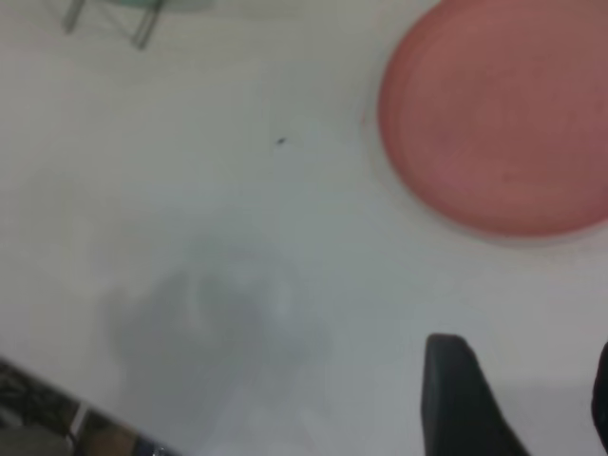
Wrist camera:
* **sensor-to-spot at pixel (203, 121) distance (metres):** 0.493
* **range to the spot at pixel (600, 356) (metres):** 0.365
* **measured depth of the spot at pixel (341, 97) (metres):** 0.467
